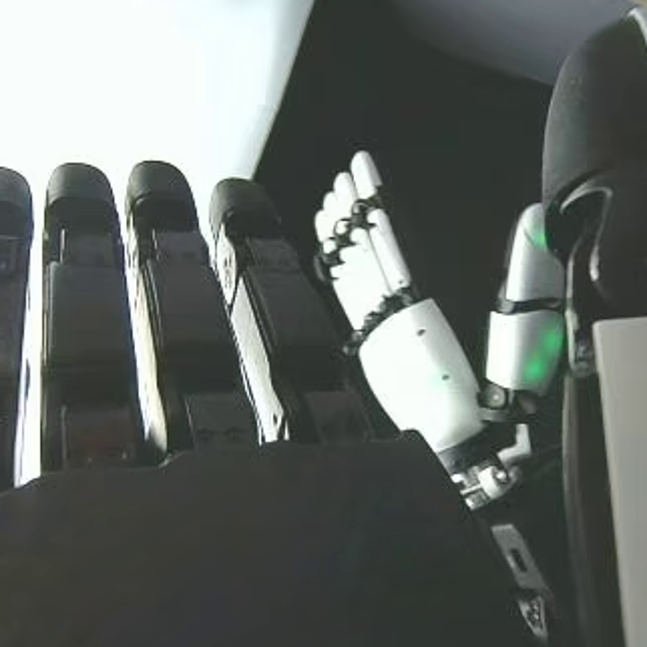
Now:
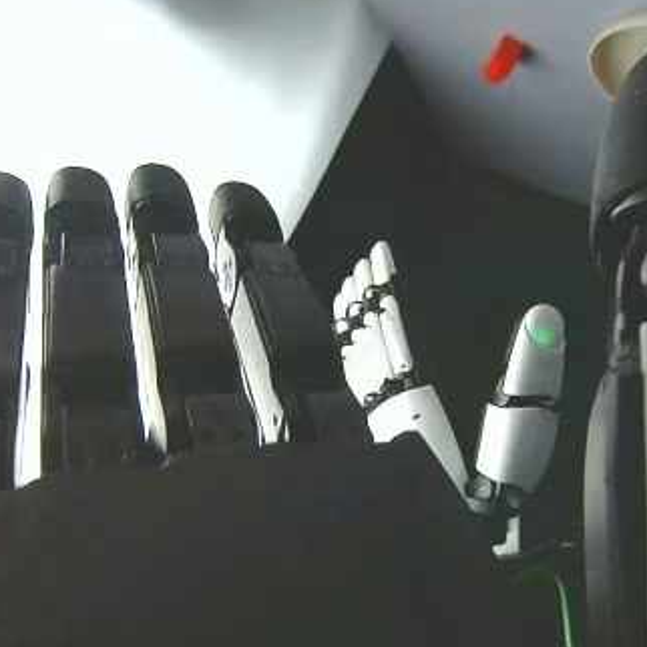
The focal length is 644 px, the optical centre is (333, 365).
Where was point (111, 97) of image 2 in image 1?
[55, 31]
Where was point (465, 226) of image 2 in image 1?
[437, 117]
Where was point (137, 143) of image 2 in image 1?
[91, 77]
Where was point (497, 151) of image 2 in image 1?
[464, 34]
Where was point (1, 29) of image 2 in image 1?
out of view
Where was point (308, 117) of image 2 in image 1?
[265, 23]
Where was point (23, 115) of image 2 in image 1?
out of view
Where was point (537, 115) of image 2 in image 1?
out of view
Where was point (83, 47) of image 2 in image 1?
out of view
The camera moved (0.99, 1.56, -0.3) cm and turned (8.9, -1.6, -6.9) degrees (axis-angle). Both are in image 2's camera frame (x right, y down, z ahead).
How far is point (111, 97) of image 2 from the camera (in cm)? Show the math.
In image 1: (55, 31)
Lens distortion: too large to triangulate
Estimated depth ≈ 39.6 cm
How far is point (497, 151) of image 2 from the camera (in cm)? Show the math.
In image 1: (464, 34)
Lens distortion: too large to triangulate
Estimated depth ≈ 70.1 cm
